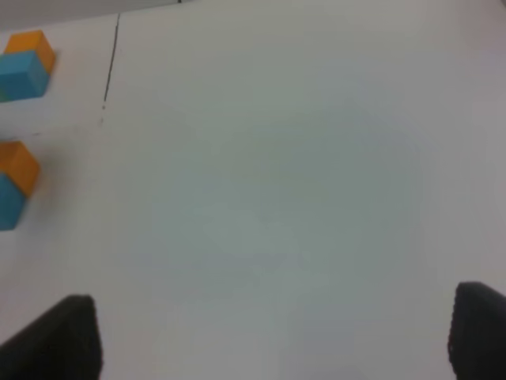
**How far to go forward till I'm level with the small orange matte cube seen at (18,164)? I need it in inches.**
12.0 inches

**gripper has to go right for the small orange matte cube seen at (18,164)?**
no

